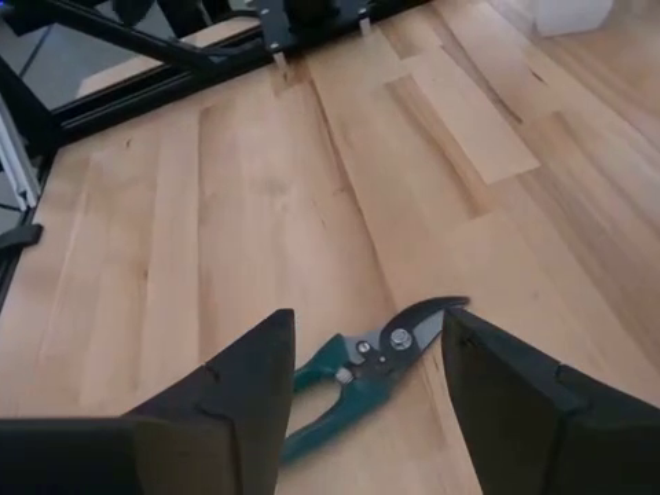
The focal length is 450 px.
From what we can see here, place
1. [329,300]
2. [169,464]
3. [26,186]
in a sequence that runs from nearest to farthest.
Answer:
[169,464] → [329,300] → [26,186]

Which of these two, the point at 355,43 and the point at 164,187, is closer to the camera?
the point at 164,187

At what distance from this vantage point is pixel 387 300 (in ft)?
0.948

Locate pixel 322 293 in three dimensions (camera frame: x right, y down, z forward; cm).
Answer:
(-0.5, 3.2, 30.7)

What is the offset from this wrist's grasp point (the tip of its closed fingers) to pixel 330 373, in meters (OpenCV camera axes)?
(-0.010, 0.054, 0.148)

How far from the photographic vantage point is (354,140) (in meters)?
0.401

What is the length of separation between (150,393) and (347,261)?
0.160m

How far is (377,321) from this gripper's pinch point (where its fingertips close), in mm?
176

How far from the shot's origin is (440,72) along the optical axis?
1.410 feet

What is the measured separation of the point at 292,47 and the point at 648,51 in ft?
1.135

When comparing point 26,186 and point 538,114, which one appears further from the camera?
point 26,186

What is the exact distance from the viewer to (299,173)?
1.291ft

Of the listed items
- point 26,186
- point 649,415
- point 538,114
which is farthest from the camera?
point 26,186

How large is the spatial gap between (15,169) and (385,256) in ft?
1.417

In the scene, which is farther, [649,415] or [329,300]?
[329,300]

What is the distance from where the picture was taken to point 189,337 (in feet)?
1.035

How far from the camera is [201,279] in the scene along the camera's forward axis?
34.8 centimetres

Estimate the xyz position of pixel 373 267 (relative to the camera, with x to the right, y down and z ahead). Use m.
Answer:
(0.030, 0.014, 0.309)

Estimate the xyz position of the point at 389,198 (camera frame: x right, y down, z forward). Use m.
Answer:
(0.046, -0.038, 0.345)

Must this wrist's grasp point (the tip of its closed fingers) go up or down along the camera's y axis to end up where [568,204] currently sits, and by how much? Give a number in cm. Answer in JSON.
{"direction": "up", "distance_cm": 4.8}

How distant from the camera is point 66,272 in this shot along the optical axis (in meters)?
0.401

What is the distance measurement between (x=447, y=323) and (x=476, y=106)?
328mm

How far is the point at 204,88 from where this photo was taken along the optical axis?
0.546 meters

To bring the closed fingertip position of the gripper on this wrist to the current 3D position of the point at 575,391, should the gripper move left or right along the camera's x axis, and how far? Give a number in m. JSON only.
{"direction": "right", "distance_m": 0.026}

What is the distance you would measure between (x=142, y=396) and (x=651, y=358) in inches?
11.84

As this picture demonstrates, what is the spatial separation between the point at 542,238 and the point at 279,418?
9.88 inches

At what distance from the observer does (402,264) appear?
0.994 ft
